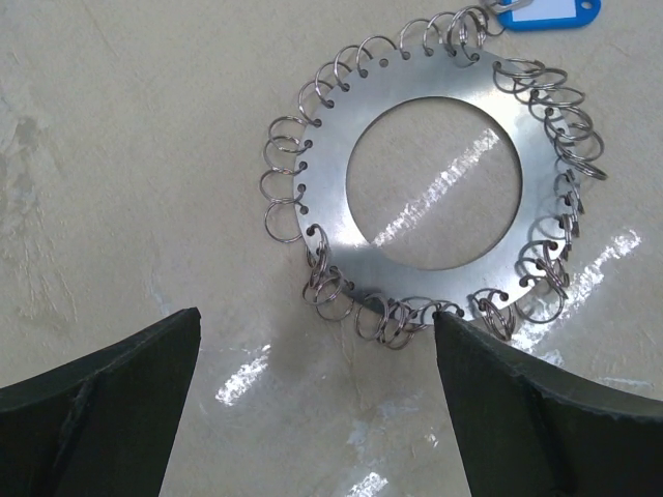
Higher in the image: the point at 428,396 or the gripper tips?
The gripper tips.
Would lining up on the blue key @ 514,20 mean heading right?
Yes.
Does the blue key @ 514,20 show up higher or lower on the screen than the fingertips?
Higher.
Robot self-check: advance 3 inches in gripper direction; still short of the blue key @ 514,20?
Yes.
